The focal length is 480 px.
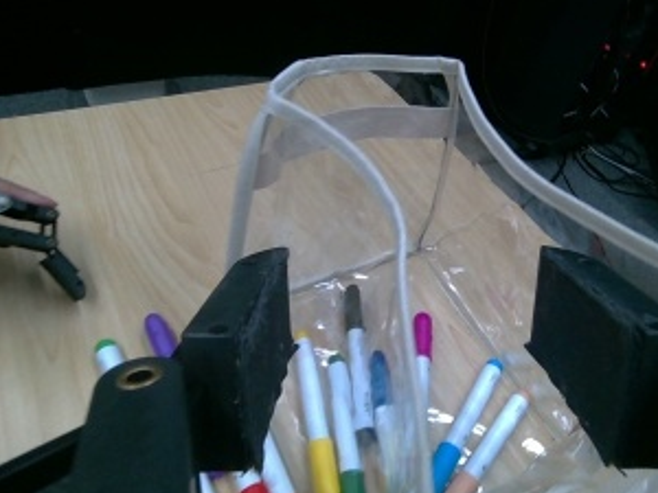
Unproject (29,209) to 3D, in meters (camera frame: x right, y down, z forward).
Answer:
(-0.219, -0.027, 0.370)

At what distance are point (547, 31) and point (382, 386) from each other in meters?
1.476

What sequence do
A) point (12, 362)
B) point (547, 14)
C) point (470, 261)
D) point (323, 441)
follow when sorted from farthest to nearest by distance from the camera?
1. point (547, 14)
2. point (470, 261)
3. point (12, 362)
4. point (323, 441)

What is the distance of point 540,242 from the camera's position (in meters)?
0.503

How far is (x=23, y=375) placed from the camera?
352 mm

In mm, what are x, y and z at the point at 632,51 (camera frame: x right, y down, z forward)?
(1142, -736, 1689)

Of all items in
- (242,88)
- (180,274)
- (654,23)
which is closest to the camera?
(180,274)

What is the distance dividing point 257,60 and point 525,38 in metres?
0.849

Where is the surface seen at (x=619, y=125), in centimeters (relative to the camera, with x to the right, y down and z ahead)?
(118.8, -49.4, 184.3)

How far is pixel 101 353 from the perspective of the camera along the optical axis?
1.157ft

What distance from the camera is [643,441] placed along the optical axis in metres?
0.067

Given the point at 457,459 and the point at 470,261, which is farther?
the point at 470,261

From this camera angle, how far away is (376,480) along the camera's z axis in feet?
1.041

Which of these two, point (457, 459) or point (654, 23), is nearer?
point (457, 459)

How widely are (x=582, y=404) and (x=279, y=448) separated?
0.950ft

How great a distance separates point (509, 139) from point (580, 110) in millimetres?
294

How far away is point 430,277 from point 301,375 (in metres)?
0.167

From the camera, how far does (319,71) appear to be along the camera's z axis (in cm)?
31.6

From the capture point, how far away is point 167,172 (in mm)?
511

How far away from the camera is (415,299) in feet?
1.421

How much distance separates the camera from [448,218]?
1.678 ft

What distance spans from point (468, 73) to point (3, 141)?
1.462 meters

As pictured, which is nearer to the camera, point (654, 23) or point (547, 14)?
point (547, 14)
